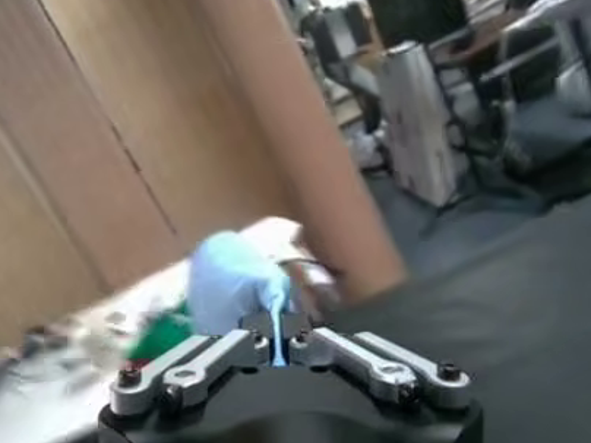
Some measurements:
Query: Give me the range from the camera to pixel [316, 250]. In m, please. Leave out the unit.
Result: 2.084
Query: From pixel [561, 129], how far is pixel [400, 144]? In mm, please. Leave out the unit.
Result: 924
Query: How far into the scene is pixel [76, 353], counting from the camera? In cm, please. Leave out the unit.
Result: 97.8
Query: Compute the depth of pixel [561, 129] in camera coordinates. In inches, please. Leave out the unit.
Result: 115.6
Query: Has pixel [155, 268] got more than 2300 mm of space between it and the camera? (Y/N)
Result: N
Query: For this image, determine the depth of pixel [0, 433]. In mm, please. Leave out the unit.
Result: 812
